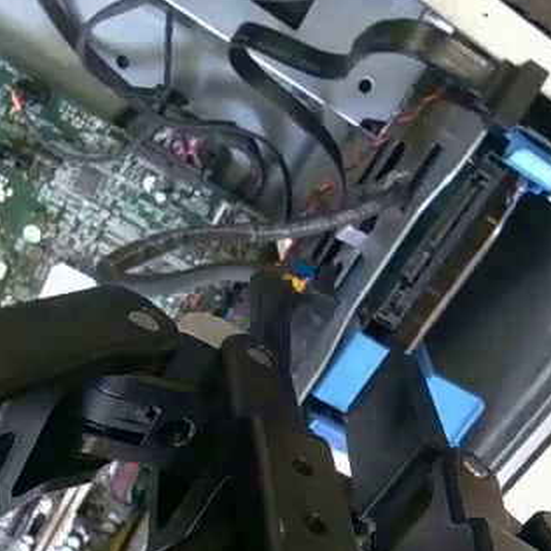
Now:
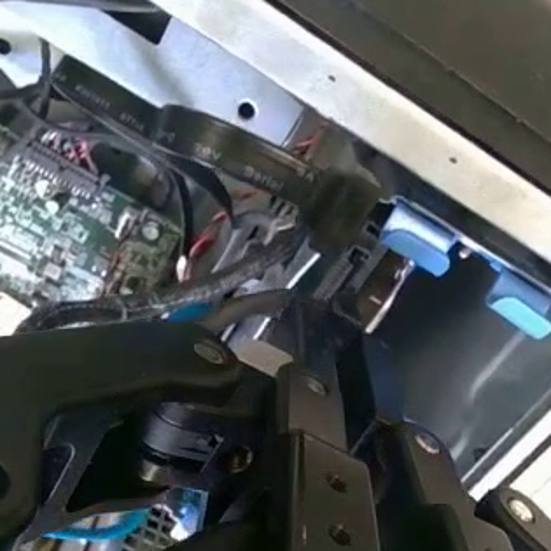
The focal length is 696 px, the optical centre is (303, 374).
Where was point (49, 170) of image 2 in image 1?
[159, 166]
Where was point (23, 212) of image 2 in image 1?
[130, 206]
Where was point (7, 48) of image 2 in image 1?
[127, 63]
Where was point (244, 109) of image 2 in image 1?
[363, 85]
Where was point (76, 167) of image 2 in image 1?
[182, 162]
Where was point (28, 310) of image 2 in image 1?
hidden
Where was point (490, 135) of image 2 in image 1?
out of view
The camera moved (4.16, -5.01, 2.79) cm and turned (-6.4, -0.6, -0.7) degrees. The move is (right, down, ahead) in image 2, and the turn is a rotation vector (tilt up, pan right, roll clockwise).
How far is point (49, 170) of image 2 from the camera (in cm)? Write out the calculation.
Same point in image 1: (159, 166)
Lens distortion: small
Without the rotation = (159, 166) rotated by (6.4, 0.6, 0.7) degrees = (164, 77)
Parallax in x = 164 - 49 = 115 px
Pixels from centre = 164 - 303 = -139 px
Depth = (focal length · move right - pixels from centre · move ahead) / parallax = (696 · 4.16 - (-139) · 2.79) / 115 = (2895.36 - (-387.81)) / 115 = 3283.17 / 115 = 28.5 cm
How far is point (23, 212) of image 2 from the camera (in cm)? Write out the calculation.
Same point in image 1: (130, 206)
Lens distortion: small
Without the rotation = (130, 206) rotated by (6.4, 0.6, 0.7) degrees = (135, 119)
Parallax in x = 135 - 23 = 112 px
Pixels from centre = 135 - 303 = -168 px
Depth = (focal length · move right - pixels from centre · move ahead) / parallax = (696 · 4.16 - (-168) · 2.79) / 112 = (2895.36 - (-468.72)) / 112 = 3364.08 / 112 = 30.0 cm
